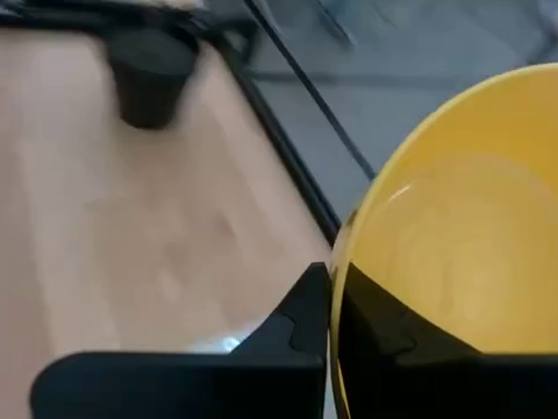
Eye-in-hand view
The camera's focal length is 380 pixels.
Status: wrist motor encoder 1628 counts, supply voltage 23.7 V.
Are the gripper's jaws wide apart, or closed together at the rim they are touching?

Closed together at the rim

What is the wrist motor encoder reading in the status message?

1628 counts

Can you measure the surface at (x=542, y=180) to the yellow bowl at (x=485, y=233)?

The distance from the surface at (x=542, y=180) to the yellow bowl at (x=485, y=233) is 2.9 centimetres.

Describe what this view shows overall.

A black gripper at the bottom of the view is pinching the rim of a yellow bowl, which fills much of the right side. Behind it is a blurry light wooden surface with a black bar along its edge and a dark, cup-shaped object near the top. Beyond the bar is a grey area that looks like the floor.

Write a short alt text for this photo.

A black gripper holds a yellow bowl by its rim beside a light wooden surface.

